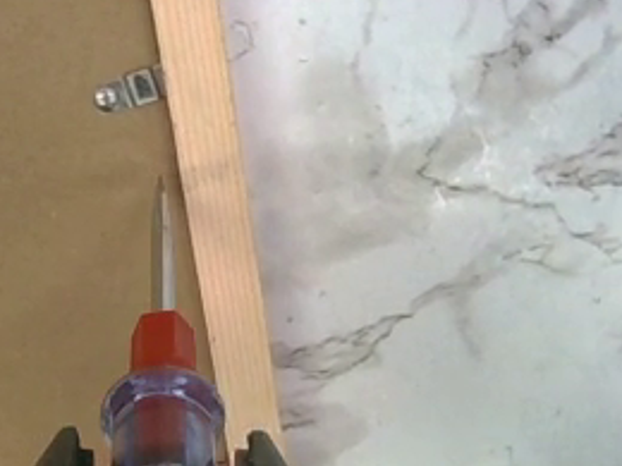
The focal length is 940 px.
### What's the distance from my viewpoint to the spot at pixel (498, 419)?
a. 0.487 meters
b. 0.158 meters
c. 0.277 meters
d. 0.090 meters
c

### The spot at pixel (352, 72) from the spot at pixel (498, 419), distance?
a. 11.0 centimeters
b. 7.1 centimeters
a

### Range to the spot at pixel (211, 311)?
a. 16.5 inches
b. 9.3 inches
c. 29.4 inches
b

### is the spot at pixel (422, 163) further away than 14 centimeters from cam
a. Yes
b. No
a

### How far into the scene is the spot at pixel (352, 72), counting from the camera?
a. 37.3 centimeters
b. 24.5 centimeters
b

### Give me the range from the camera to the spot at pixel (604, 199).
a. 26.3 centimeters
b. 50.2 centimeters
a

